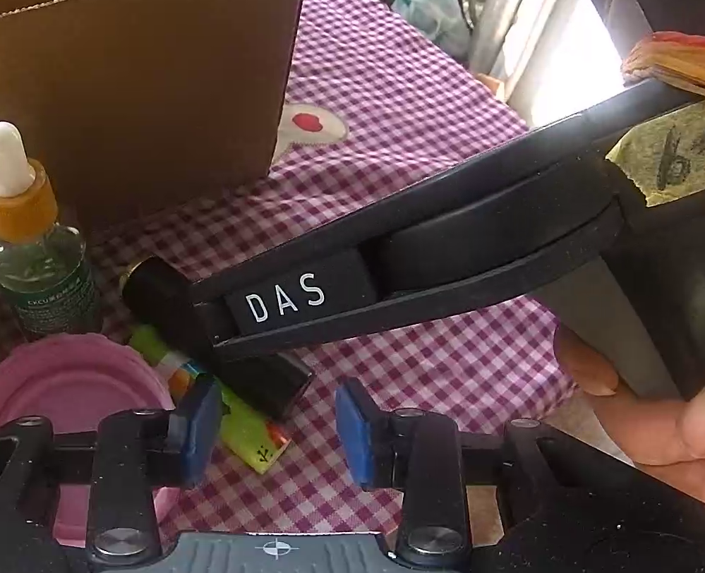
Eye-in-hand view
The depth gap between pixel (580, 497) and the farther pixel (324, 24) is 27.0 cm.
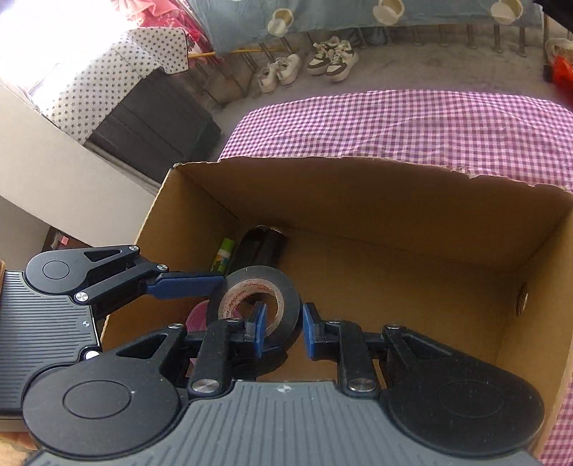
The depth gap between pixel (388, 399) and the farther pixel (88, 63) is 54.5 cm.
